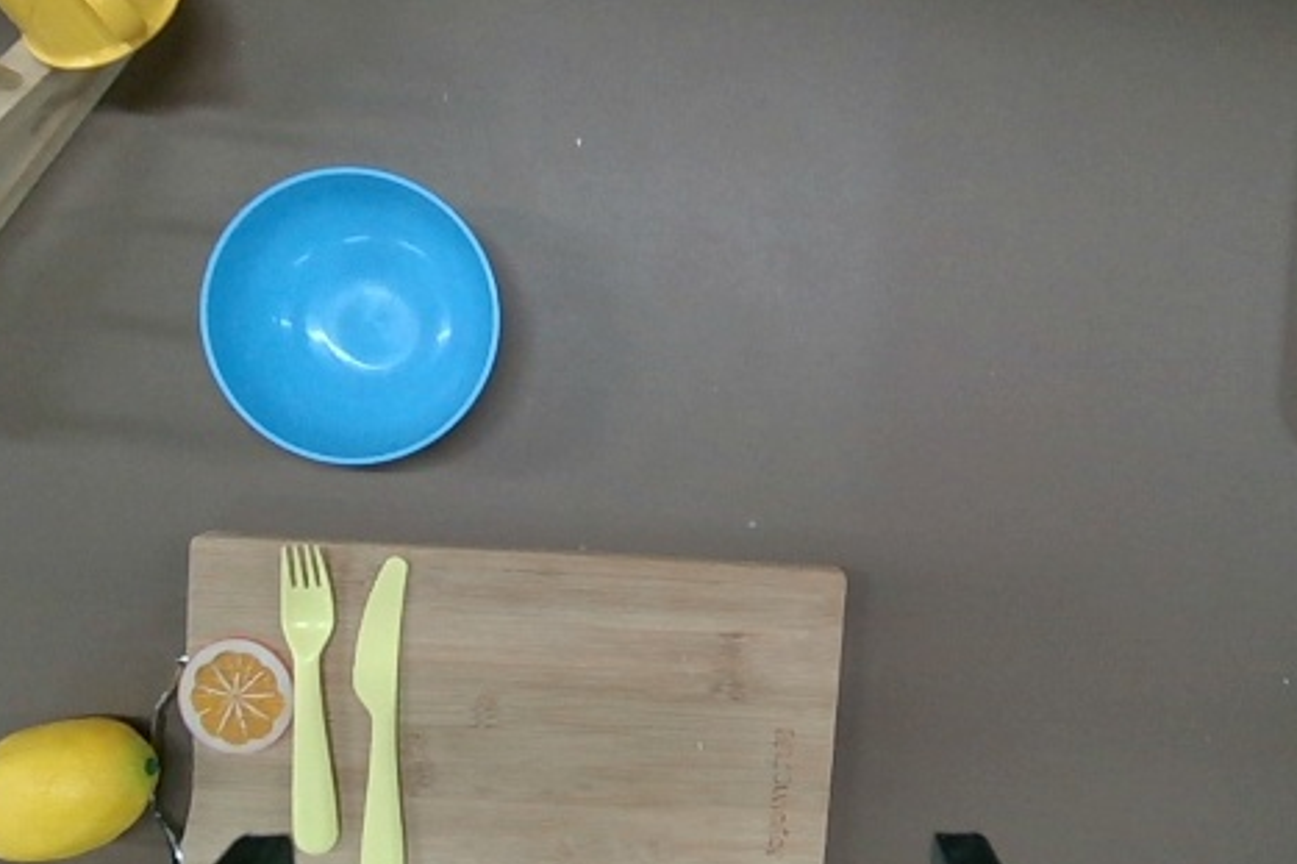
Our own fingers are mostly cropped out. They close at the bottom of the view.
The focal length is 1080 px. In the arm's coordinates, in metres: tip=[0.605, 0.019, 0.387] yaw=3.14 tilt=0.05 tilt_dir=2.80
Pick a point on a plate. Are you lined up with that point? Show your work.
Plate: at (351, 306)
Spot straight below the gripper: (628, 492)
Gap right in the picture ≈ -0.133 m
Gap up in the picture ≈ 0.097 m
Picture right, in the arm's axes = (cos(yaw), sin(yaw)) = (cos(3.14), sin(3.14)) = (-1.000, 0.002)
Picture up, in the arm's axes = (-sin(yaw), cos(yaw)) = (-0.002, -1.000)
Move = gap right × picture right + gap up × picture up = -0.133 × (-1.000, 0.002) + 0.097 × (-0.002, -1.000) = (0.133, -0.097) m
New position = tip + move = (0.605, 0.019) + (0.133, -0.097) = (0.738, -0.078) m
Length of the move = √(0.133² + (-0.097)²) = 0.165 m
Lined up (within 0.02 m)? 0.165 ≥ 0.02, so no
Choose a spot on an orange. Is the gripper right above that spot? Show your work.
Orange: at (234, 695)
Spot straight below the gripper: (628, 492)
Gap right in the picture ≈ -0.198 m
Gap up in the picture ≈ -0.094 m
Picture right, in the arm's axes = (cos(yaw), sin(yaw)) = (cos(3.14), sin(3.14)) = (-1.000, 0.002)
Picture up, in the arm's axes = (-sin(yaw), cos(yaw)) = (-0.002, -1.000)
Move = gap right × picture right + gap up × picture up = -0.198 × (-1.000, 0.002) + (-0.094) × (-0.002, -1.000) = (0.198, 0.094) m
New position = tip + move = (0.605, 0.019) + (0.198, 0.094) = (0.803, 0.113) m
Length of the move = √(0.198² + 0.094²) = 0.219 m
Lined up (within 0.02 m)? 0.219 ≥ 0.02, so no
